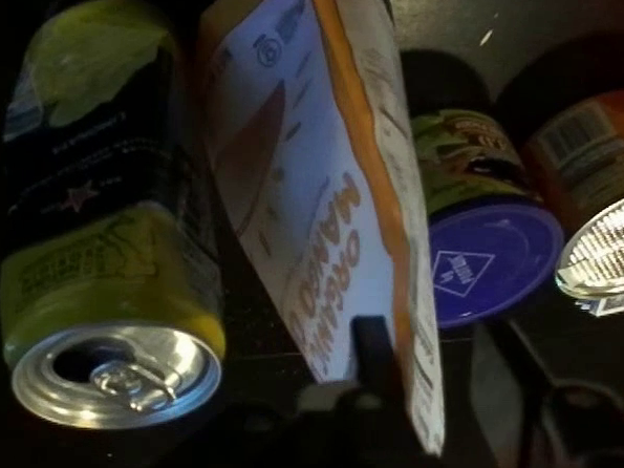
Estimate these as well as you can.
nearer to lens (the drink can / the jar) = drink can
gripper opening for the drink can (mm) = 57
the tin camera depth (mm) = 333
